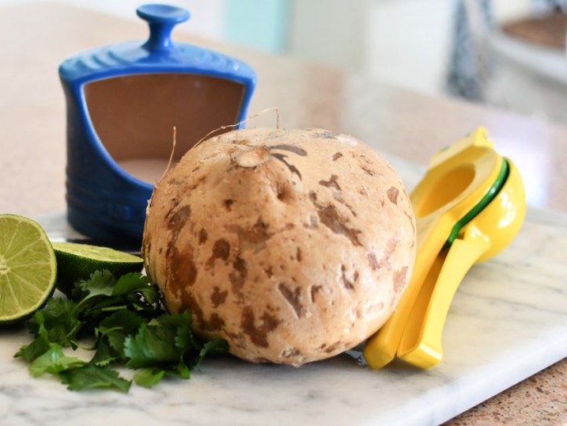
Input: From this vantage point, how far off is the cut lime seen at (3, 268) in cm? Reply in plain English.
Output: Estimated at 72.5 cm.
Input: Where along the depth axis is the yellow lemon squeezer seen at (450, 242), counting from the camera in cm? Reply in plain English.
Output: 79.1 cm, roughly.
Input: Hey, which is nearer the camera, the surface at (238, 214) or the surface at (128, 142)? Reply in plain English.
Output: The surface at (238, 214), I think.
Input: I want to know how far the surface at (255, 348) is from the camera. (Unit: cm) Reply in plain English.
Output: Around 68.0 cm.
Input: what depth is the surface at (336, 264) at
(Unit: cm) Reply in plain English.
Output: 67.0 cm from the camera.
